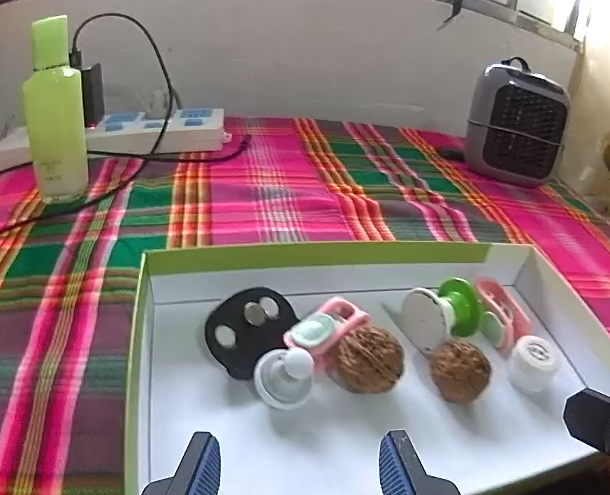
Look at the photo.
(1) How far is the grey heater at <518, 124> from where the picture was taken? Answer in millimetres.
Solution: 418
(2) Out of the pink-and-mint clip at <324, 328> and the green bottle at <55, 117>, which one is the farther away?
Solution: green bottle
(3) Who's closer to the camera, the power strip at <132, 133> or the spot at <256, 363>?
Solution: spot at <256, 363>
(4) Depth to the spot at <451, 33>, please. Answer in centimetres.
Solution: 57.7
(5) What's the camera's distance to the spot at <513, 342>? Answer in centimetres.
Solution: 22.3
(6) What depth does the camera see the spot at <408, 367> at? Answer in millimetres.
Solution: 204
